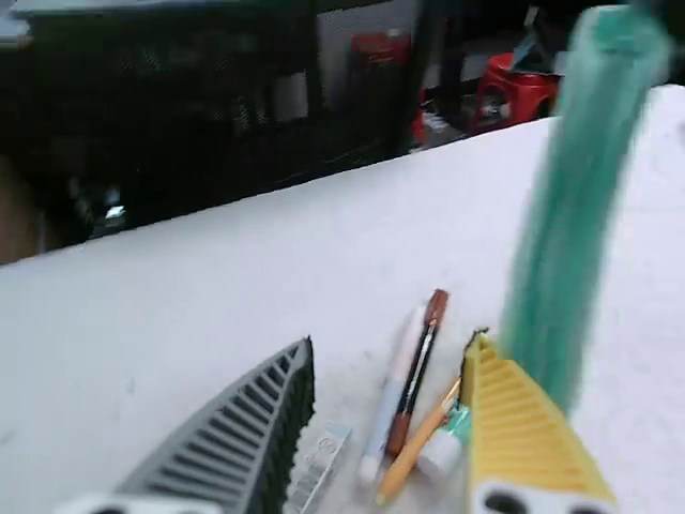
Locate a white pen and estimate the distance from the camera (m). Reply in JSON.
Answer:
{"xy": [390, 396], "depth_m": 0.309}

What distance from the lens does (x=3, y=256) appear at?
0.937 m

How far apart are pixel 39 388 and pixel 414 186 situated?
0.385m

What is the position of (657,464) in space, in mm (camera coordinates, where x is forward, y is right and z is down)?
(274, 179, 117)

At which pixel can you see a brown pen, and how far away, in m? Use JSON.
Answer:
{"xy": [414, 369], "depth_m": 0.328}

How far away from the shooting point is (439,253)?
0.432 metres

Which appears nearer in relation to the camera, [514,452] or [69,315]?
[514,452]

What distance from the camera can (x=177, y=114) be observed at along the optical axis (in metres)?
0.555

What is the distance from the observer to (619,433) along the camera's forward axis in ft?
0.952

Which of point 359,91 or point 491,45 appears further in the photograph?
point 491,45

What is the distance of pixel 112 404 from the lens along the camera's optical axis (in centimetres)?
33.8

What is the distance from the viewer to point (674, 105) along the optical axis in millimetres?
625

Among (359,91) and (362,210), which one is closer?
(362,210)

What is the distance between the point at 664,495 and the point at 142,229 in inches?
18.85

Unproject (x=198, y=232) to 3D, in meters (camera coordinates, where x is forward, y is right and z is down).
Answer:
(0.491, -0.147, -0.025)

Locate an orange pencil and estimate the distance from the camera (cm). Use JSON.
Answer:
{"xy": [412, 449], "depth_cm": 27.5}

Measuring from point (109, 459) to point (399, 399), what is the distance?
187 mm

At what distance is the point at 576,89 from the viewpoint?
5.29 inches

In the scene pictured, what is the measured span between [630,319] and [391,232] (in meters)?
0.208

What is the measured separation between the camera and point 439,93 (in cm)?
218.1
